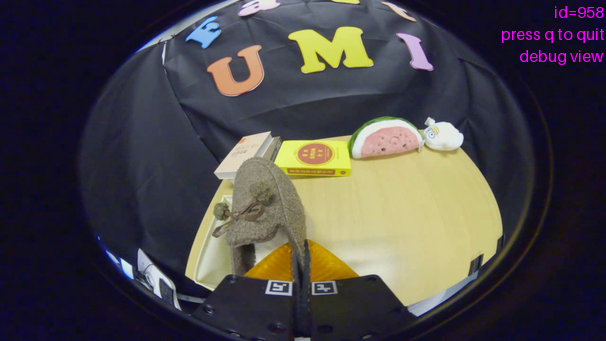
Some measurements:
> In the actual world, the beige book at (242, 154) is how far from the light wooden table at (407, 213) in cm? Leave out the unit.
61.5
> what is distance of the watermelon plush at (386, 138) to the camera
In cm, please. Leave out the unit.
47.2
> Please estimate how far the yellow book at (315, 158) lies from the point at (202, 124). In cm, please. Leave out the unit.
80.7
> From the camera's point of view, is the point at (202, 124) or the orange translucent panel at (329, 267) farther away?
point at (202, 124)
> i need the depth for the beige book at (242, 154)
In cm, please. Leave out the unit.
56.1
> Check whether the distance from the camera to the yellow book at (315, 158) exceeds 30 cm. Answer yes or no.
yes
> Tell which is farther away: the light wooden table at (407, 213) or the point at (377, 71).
point at (377, 71)
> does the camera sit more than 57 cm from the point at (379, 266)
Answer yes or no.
no
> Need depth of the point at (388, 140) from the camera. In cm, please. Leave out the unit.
47.4
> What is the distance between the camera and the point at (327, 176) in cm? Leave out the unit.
52.6
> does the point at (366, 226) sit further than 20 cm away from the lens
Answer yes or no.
yes
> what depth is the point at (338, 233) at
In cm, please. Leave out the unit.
36.2
